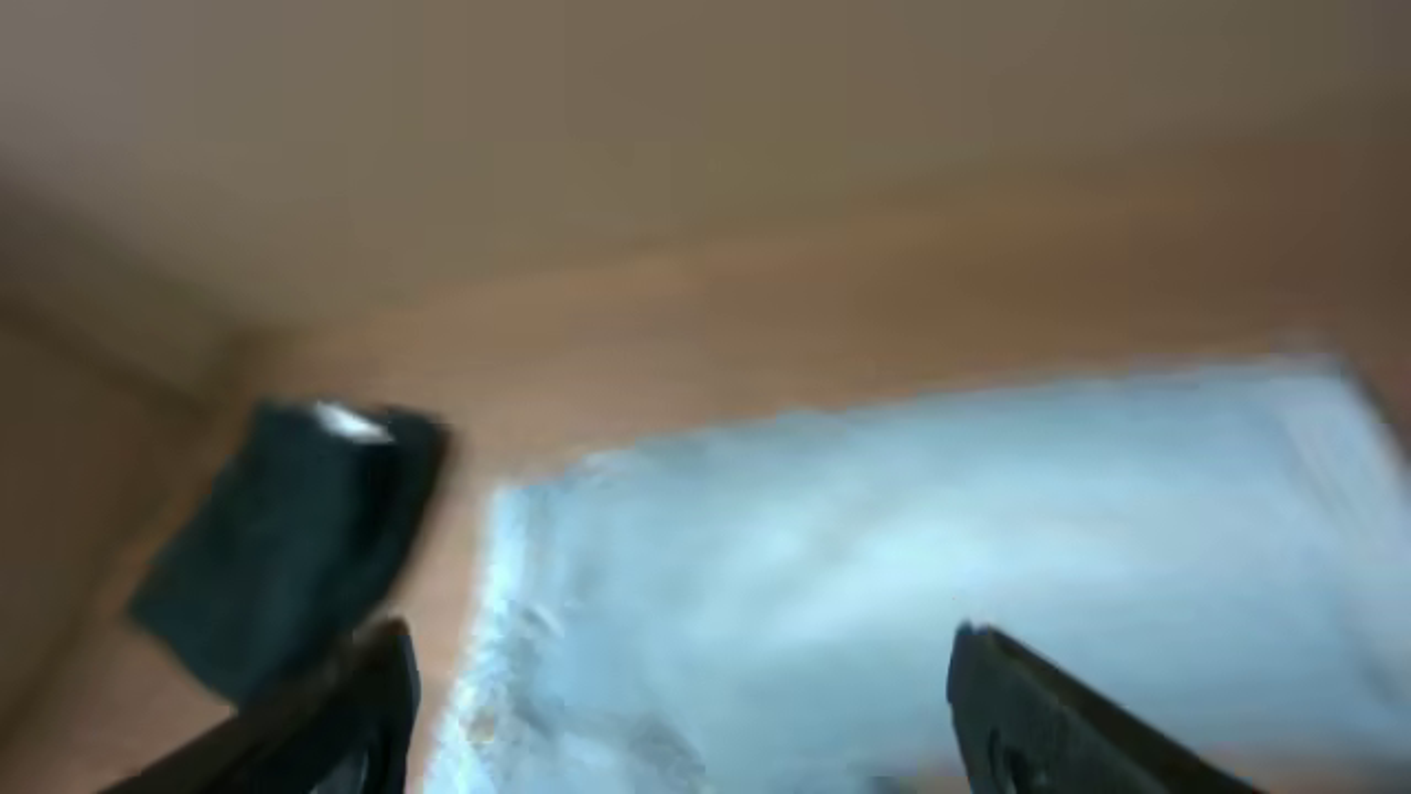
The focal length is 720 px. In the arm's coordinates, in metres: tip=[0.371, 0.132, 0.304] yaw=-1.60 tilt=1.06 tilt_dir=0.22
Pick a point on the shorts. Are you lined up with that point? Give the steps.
Shorts: pixel (927, 552)
Where the gripper would land if lowered vertically: below the picture
Error right in the picture ≈ -0.002 m
Error up in the picture ≈ 0.127 m
Picture right, in the arm's axes = (cos(yaw), sin(yaw)) = (cos(-1.60), sin(-1.60)) = (-0.029, -1.000)
Picture up, in the arm's axes = (-sin(yaw), cos(yaw)) = (1.000, -0.029)
Move = error right * picture right + error up * picture up = -0.002 * (-0.029, -1.000) + 0.127 * (1.000, -0.029) = (0.127, -0.002) m
Goal = tip + move = (0.371, 0.132) + (0.127, -0.002) = (0.498, 0.130) m
Distance to move = sqrt(0.127^2 + (-0.002)^2) = 0.127 m
Lined up (within 0.02 m)? 0.127 >= 0.02, so no
